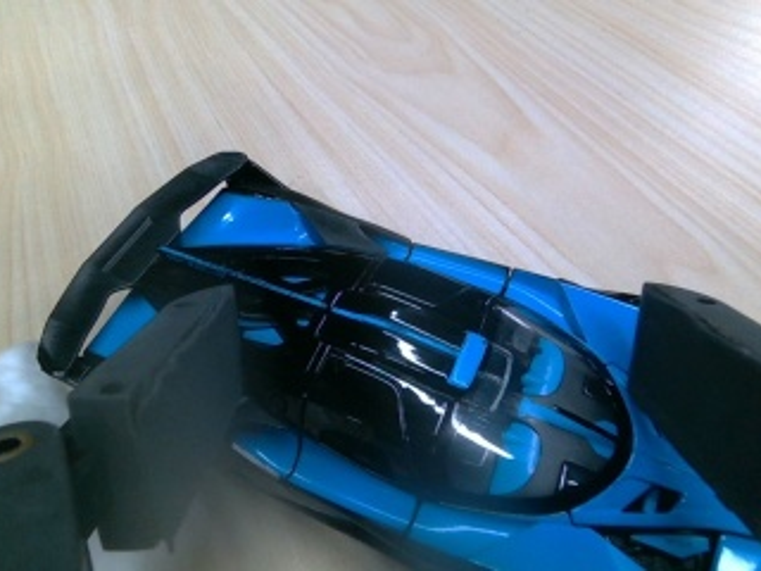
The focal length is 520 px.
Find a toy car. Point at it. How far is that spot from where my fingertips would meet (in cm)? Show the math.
Where the fingertips would meet: at (432, 315), depth: about 11.2 cm
Toy car: at (438, 417), depth: about 9.2 cm
Ahead = object depth - fingertip depth = 9.2 - 11.2 = -2.0 cm
Right of the fingertips: about 0.0 cm
Down from the fingertips: about 1.7 cm
Total distance = sqrt(ahead^2 + right^2 + down^2) = sqrt((-2.0)^2 + 0.0^2 + 1.7^2) = 2.6 cm
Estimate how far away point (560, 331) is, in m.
0.11
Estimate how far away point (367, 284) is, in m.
0.11
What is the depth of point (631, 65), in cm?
19.8
